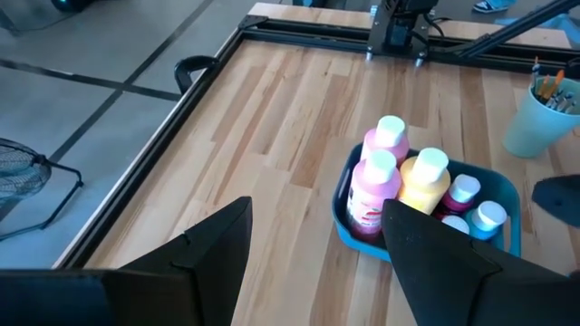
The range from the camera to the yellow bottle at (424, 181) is 278 millimetres.
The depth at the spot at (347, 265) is 386 millimetres.
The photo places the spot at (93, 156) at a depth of 1651 millimetres.
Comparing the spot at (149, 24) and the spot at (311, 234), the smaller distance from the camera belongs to the spot at (311, 234).
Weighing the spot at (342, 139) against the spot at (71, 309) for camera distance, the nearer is the spot at (71, 309).
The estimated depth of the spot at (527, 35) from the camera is 658 millimetres.
